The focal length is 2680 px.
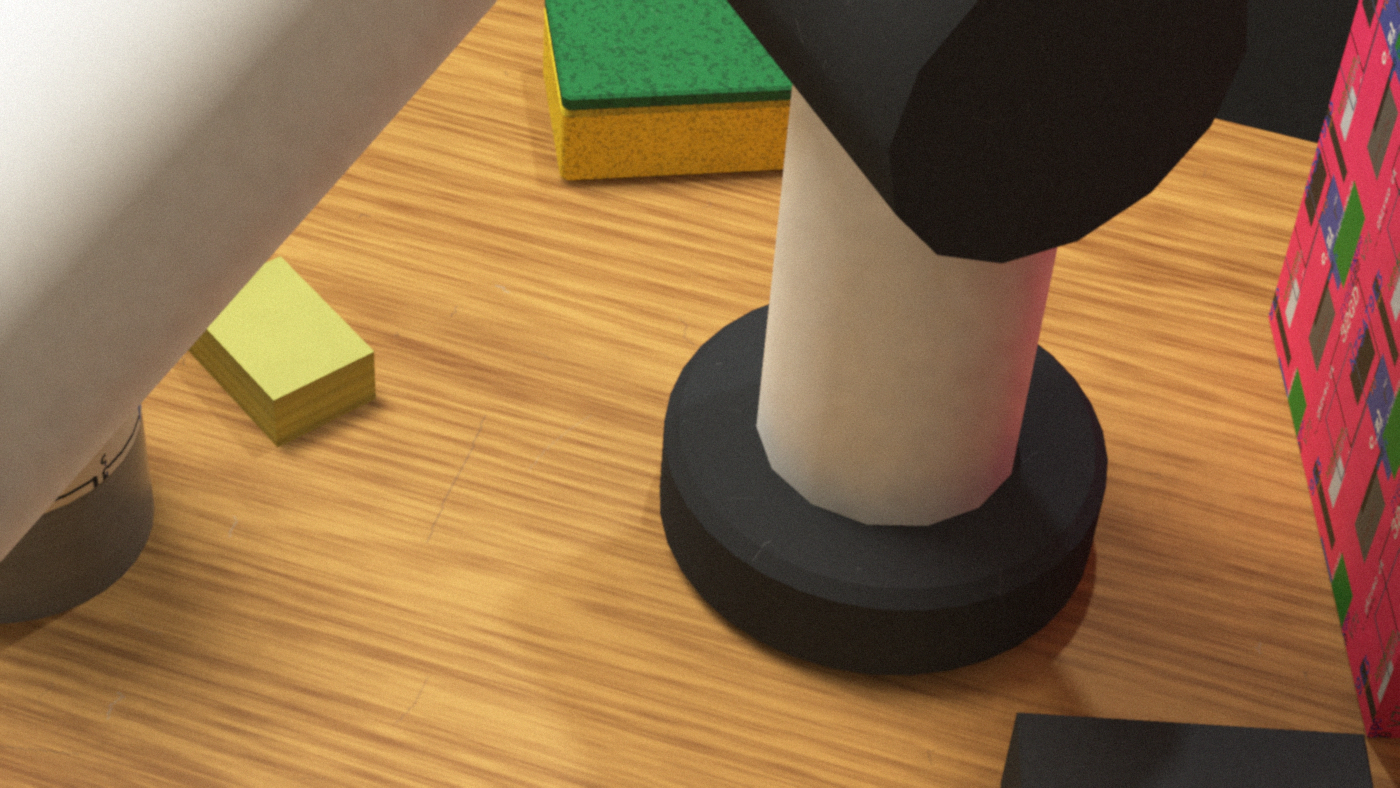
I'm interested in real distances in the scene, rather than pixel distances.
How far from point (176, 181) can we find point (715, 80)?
1.535 ft

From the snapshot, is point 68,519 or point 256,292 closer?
point 68,519

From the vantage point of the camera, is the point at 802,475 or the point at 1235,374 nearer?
the point at 802,475

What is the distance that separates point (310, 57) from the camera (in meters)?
0.393

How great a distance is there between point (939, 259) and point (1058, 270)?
0.665ft

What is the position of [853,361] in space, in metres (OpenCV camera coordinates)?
(0.039, -0.008, 0.676)

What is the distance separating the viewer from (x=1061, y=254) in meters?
0.846

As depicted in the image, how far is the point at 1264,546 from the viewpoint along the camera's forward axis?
76.4 cm

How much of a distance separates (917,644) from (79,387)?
36.0cm

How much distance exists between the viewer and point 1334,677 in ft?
2.399

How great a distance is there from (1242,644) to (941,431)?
0.381 feet

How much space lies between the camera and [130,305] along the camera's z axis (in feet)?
1.273

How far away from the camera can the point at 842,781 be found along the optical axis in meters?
0.697

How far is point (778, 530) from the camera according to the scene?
71.0cm

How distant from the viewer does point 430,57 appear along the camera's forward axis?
417mm

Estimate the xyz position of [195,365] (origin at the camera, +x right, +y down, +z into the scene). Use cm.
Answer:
(-14.9, -0.8, 79.0)

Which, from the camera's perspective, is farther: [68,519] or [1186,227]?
[1186,227]
